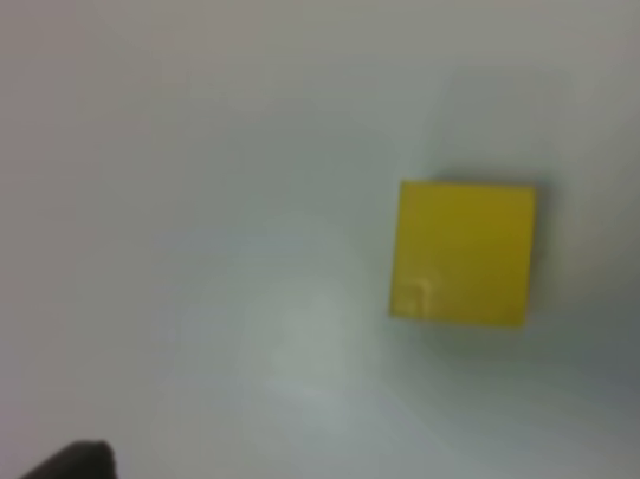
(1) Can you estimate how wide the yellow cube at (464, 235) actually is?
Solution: about 39 mm
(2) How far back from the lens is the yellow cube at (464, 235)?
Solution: about 209 mm
